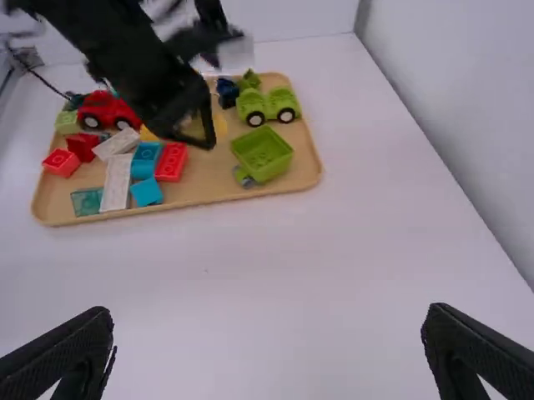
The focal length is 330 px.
Left of the end effector or right of it, where's the wooden tray at pixel [200, 185]?
Answer: The answer is left.
Say the depth of the wooden tray at pixel [200, 185].
Answer: Estimated at 17.3 inches.
